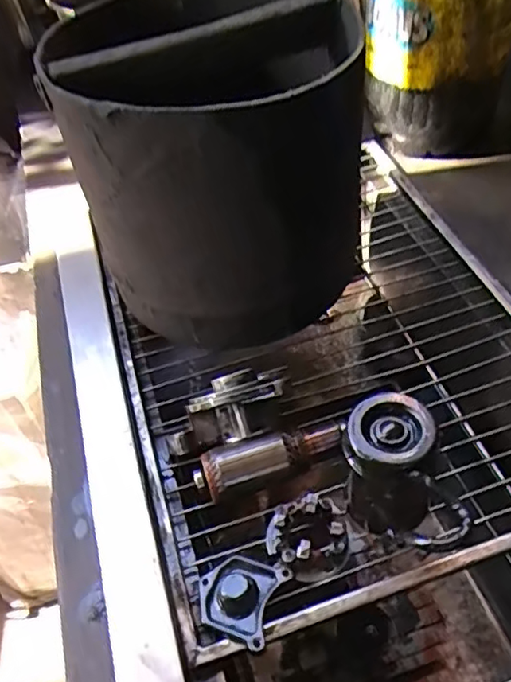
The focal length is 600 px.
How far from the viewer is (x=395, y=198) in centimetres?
81.2

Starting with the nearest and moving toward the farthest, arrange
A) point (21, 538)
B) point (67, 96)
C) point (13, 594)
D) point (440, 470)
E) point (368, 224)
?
point (67, 96)
point (440, 470)
point (368, 224)
point (21, 538)
point (13, 594)

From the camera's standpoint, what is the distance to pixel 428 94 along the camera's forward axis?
2.489ft

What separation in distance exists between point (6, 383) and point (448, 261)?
0.65 meters

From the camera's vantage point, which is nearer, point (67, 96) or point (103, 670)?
point (103, 670)

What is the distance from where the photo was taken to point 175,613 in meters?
0.48

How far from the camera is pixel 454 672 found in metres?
0.60

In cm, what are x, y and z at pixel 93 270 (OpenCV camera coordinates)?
(-19.6, -8.5, 72.8)

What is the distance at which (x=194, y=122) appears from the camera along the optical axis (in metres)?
0.45

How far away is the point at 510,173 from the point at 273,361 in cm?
43.5

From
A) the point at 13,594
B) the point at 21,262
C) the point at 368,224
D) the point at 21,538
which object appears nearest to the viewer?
the point at 368,224

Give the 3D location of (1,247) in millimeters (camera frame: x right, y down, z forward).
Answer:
(-470, -173, 1121)

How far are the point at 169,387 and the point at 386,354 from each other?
0.767ft

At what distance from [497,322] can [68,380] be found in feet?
1.51

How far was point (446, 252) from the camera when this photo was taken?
722 mm

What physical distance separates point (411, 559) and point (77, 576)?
0.28 metres

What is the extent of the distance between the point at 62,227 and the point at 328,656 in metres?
0.74

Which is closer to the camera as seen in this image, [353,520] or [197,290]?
[353,520]

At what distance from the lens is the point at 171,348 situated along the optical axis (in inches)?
26.51

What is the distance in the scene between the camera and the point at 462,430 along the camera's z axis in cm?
57.0

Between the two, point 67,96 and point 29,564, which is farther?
point 29,564

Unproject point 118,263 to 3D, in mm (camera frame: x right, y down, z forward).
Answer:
(-141, -80, 623)

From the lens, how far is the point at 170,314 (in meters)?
0.62
